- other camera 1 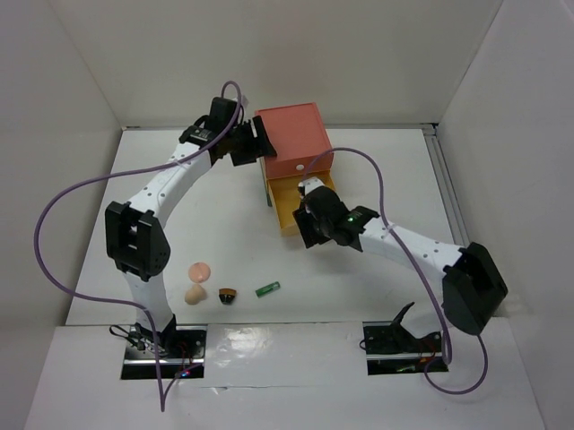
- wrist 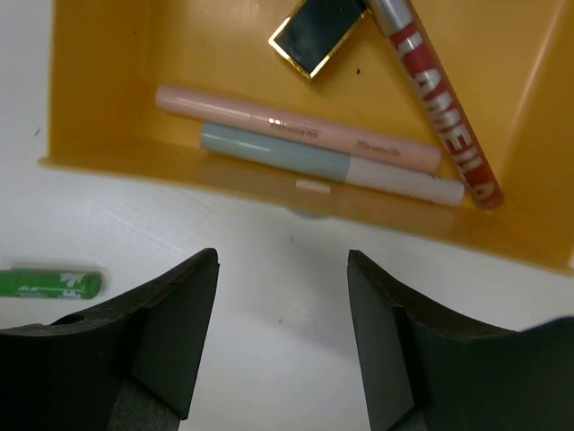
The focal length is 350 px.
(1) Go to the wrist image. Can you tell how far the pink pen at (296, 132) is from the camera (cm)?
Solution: about 15.8 centimeters
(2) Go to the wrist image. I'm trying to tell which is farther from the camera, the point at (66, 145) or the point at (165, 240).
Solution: the point at (165, 240)
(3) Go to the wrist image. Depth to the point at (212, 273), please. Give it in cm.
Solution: about 13.8 centimeters
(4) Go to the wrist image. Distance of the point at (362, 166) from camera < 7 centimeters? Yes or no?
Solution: no
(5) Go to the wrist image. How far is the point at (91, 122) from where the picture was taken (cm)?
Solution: about 13.3 centimeters
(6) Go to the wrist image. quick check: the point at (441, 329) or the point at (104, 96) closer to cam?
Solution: the point at (441, 329)
